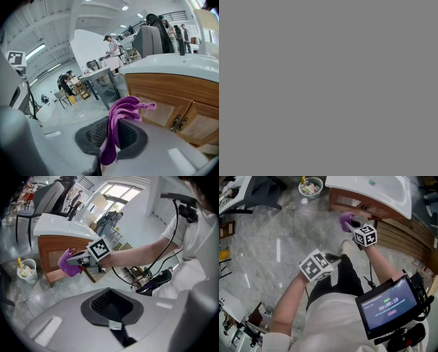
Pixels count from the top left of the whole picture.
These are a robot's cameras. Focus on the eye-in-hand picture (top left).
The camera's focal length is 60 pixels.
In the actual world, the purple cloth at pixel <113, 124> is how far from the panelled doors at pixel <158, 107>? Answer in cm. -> about 25.5 cm
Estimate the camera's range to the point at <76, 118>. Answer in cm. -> about 127.4 cm
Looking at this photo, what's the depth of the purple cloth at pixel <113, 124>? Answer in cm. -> about 9.1 cm
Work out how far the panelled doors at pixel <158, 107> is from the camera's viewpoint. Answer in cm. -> about 20.4 cm
